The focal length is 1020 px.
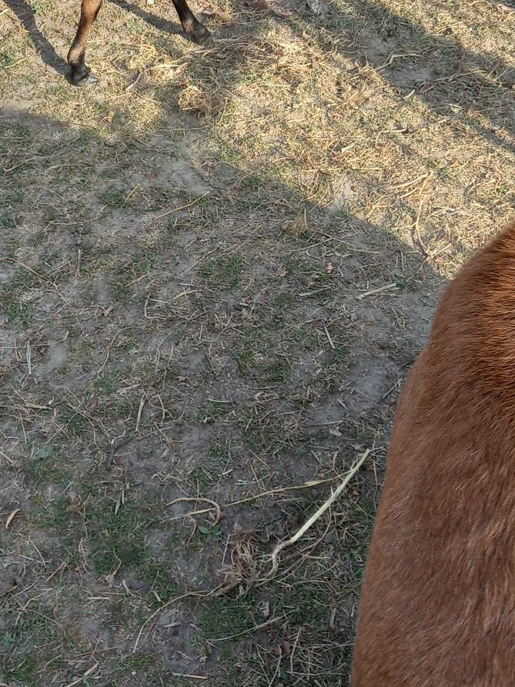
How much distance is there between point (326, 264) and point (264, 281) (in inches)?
9.6

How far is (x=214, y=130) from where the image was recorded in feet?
14.0

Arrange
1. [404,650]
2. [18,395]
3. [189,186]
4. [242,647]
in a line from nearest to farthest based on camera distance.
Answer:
[404,650], [242,647], [18,395], [189,186]

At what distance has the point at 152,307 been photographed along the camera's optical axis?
3626 mm

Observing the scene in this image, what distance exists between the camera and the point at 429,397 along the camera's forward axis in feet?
6.82

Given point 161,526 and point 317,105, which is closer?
point 161,526

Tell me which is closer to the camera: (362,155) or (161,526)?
(161,526)

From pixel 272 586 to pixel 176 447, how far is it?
1.81 feet

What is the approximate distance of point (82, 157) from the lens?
417 cm

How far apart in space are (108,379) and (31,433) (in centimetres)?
32

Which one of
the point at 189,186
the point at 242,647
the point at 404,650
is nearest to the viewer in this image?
the point at 404,650

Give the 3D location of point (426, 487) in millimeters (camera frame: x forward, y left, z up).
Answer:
(1932, -309, -264)

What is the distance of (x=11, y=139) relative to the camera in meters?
4.26

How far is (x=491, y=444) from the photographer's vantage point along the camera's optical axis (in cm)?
187

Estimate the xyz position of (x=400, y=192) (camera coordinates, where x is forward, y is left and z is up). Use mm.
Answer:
(3983, -557, 595)

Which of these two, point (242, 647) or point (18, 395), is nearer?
point (242, 647)

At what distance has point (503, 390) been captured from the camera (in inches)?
75.8

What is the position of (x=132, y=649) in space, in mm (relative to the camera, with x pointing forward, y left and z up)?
(2816, 342, -827)

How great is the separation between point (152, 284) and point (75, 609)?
49.4 inches

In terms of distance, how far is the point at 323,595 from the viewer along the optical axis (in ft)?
9.61

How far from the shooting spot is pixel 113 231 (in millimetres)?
3873

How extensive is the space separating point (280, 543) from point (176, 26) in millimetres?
2860

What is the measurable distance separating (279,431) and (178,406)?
34cm
